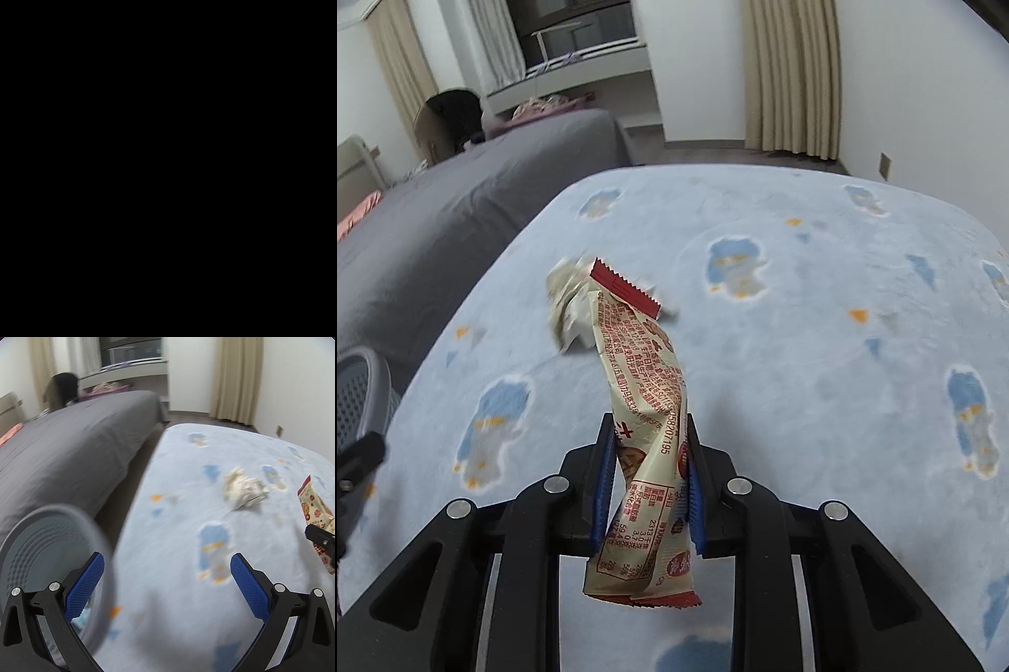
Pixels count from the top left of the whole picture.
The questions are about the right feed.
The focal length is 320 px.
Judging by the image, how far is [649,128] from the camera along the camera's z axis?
2.16m

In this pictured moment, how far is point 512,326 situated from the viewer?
0.25 m

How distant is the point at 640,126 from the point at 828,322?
2.61 m

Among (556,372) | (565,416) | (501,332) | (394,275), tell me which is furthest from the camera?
(394,275)

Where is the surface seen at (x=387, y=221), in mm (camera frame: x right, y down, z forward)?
(-863, -378, 634)

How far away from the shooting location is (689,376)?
0.647 ft

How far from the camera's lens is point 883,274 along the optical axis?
0.783 ft

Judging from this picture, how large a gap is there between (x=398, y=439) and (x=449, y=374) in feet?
0.25

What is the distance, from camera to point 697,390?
190 millimetres

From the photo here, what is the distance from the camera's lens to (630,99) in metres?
1.98

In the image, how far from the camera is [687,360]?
0.20m

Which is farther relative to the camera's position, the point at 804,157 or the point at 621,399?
the point at 804,157

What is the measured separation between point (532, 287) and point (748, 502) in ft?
0.90

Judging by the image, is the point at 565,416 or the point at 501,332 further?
the point at 501,332

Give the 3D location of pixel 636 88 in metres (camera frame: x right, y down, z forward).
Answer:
(-0.227, -1.902, 1.875)

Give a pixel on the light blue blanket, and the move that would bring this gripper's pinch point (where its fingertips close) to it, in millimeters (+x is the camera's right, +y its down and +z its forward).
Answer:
(826, 320), offset (121, -55, 86)

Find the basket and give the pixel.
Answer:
(351,399)

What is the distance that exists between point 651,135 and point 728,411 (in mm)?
2501

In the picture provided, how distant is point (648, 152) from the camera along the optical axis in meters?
1.80
